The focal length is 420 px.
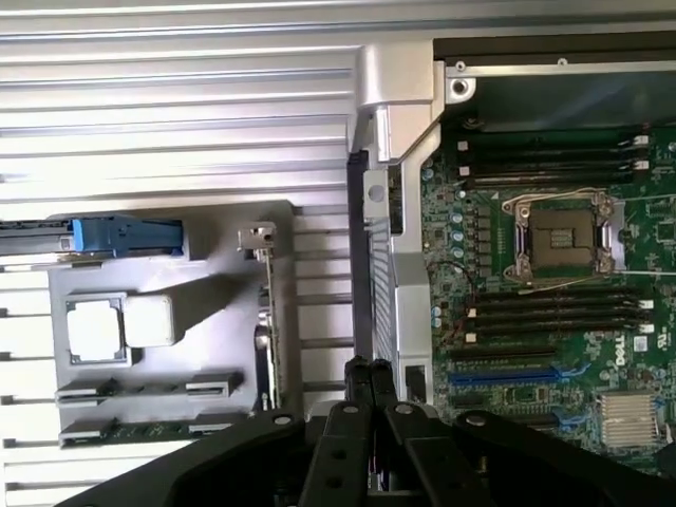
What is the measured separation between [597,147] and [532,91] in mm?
152

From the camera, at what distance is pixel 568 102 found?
0.276 m

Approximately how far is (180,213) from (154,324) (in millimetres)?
154

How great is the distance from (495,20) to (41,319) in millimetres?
480

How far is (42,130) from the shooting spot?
0.364m

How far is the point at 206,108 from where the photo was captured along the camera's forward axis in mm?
364

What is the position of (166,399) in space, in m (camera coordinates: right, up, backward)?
(-0.150, -0.124, -0.362)

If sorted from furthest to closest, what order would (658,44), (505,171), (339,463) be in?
(505,171) → (658,44) → (339,463)

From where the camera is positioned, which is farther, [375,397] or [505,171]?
[505,171]

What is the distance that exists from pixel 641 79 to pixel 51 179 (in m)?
0.445

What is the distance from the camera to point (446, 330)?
0.358 m

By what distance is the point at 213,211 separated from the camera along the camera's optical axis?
360 millimetres

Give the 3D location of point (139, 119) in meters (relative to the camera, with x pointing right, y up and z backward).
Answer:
(-0.174, 0.122, -0.363)

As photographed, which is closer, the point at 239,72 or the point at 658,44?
the point at 658,44

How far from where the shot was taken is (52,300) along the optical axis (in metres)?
0.360

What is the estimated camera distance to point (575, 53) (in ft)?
0.668

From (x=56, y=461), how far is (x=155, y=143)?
30.3 centimetres

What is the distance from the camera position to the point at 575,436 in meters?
0.364

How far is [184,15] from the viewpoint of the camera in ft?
1.177

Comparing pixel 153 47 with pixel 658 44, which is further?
pixel 153 47

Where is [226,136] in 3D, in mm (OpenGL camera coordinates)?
(-97, 107, -365)

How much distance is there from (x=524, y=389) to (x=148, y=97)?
0.418 metres

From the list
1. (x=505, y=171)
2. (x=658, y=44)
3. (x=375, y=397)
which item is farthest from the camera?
(x=505, y=171)
